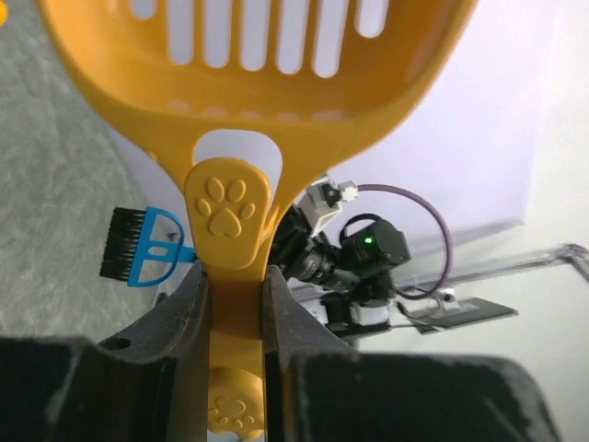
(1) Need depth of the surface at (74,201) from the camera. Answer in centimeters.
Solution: 60 centimeters
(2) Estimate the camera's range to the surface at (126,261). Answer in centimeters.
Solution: 41 centimeters
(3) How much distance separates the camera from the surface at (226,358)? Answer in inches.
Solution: 5 inches
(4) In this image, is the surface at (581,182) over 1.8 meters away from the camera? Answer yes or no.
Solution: No
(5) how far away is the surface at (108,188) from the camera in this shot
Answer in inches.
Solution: 28 inches
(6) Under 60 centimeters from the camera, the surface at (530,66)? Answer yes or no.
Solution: No
